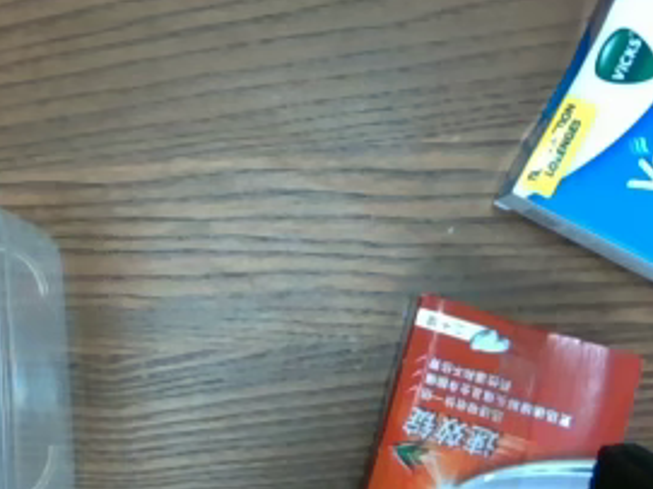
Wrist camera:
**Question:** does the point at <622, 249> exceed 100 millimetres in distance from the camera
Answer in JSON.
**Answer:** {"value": true}

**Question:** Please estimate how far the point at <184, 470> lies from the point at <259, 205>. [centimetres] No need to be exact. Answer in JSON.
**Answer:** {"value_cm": 10}

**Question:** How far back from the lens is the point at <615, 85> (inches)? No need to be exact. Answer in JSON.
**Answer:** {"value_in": 11}

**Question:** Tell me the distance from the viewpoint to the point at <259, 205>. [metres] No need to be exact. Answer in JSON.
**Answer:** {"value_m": 0.30}

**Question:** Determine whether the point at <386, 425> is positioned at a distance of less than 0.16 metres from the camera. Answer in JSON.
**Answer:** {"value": false}

